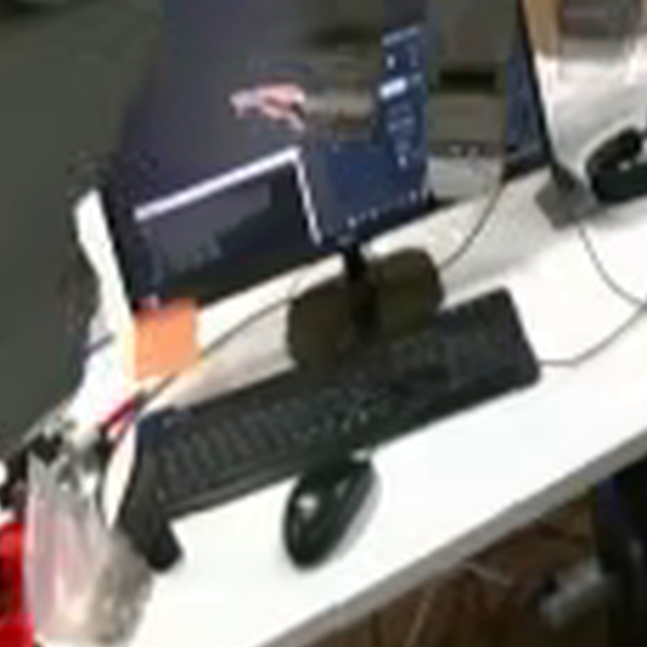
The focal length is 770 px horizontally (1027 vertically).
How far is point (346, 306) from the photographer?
1.020m

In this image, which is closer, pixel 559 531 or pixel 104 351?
pixel 104 351

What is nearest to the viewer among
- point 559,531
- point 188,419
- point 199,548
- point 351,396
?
point 199,548

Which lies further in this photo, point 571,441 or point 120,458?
point 120,458

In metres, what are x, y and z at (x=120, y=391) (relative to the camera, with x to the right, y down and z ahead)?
(-0.268, 0.066, 1.097)

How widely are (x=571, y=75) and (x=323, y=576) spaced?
623 mm

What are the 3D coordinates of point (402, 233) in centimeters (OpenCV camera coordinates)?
(12.1, -10.4, 117.3)

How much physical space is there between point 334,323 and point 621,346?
0.374m

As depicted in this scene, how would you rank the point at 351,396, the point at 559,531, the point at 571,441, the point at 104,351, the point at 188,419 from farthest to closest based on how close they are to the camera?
the point at 559,531, the point at 104,351, the point at 188,419, the point at 351,396, the point at 571,441

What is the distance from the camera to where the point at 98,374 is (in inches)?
46.06

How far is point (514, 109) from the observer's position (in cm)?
94.5

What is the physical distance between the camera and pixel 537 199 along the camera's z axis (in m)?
1.100

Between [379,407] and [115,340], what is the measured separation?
1.853ft

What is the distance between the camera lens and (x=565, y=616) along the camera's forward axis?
4.909 ft

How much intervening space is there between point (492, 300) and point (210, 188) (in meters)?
0.358

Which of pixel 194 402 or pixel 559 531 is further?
pixel 559 531

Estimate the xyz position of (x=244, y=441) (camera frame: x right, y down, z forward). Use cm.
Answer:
(-8.2, 9.5, 86.8)

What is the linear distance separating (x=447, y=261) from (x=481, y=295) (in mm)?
127

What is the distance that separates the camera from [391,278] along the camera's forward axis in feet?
3.389

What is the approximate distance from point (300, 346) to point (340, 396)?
0.451ft

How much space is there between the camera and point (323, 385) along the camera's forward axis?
891 millimetres

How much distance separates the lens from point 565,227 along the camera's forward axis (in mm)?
1008

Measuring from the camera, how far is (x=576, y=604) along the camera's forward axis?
1497 millimetres
